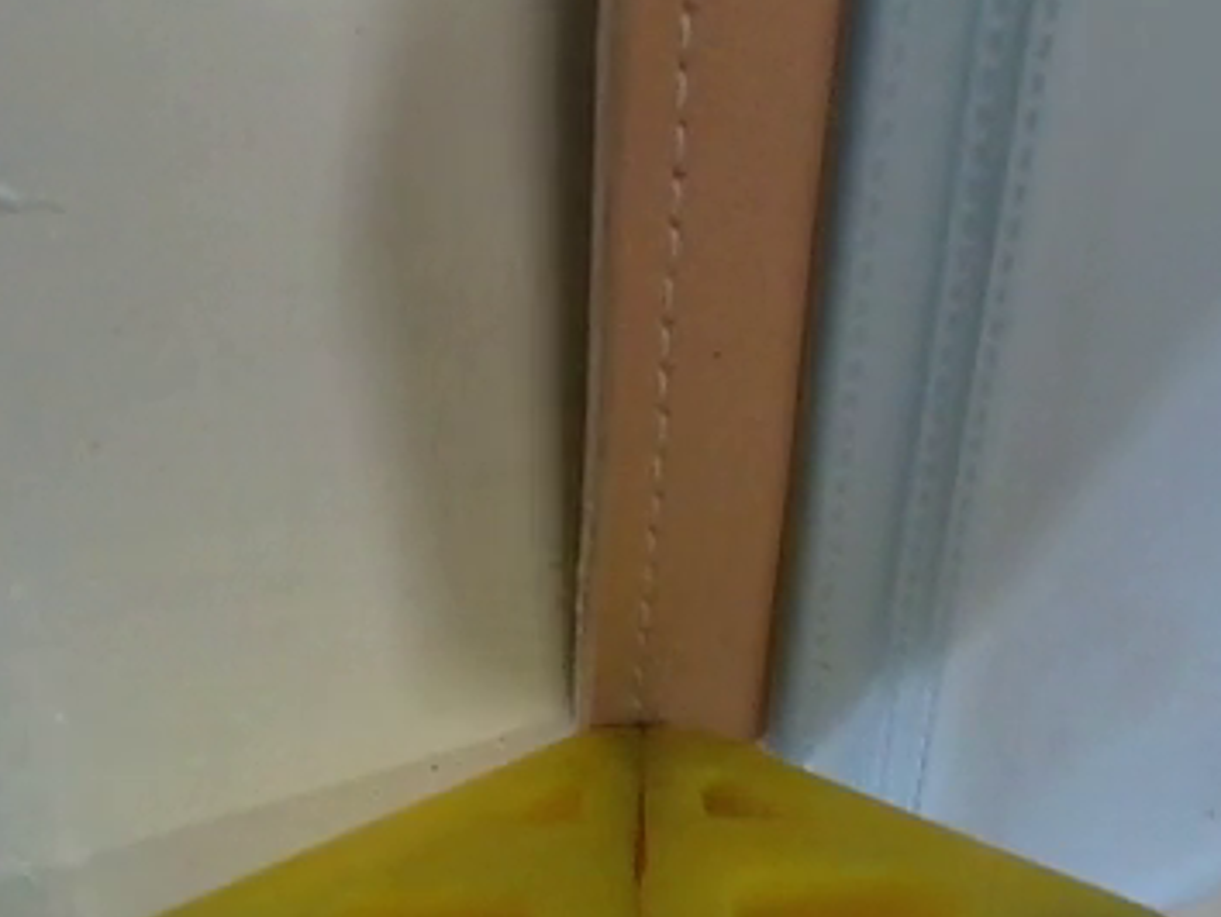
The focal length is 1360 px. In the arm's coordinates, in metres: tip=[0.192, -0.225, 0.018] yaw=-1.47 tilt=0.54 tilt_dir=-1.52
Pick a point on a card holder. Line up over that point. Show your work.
Card holder: pixel (1188, 139)
Where the gripper would land: (618, 768)
Offset right in the image ≈ 0.038 m
Offset up in the image ≈ 0.042 m
Image right, in the arm's axes = (cos(yaw), sin(yaw)) = (cos(-1.47), sin(-1.47)) = (0.101, -0.995)
Image up, in the arm's axes = (-sin(yaw), cos(yaw)) = (0.995, 0.101)
Move = offset right × image right + offset up × image up = 0.038 × (0.101, -0.995) + 0.042 × (0.995, 0.101) = (0.046, -0.034) m
Goal = tip + move = (0.192, -0.225) + (0.046, -0.034) = (0.238, -0.259) m
Distance to move = √(0.046² + (-0.034)²) = 0.057 m
Already lined up (within 0.02 m)? 0.057 ≥ 0.02, so no
